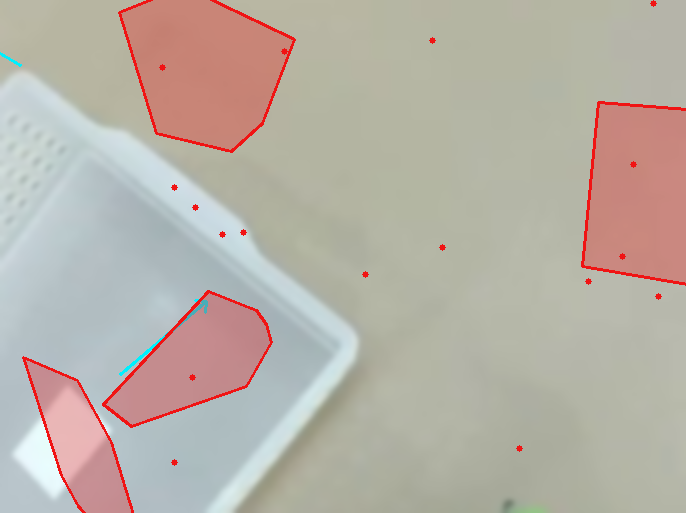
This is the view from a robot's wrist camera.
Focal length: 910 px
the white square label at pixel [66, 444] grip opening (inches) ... 1.4
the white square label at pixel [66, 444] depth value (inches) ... 18.4
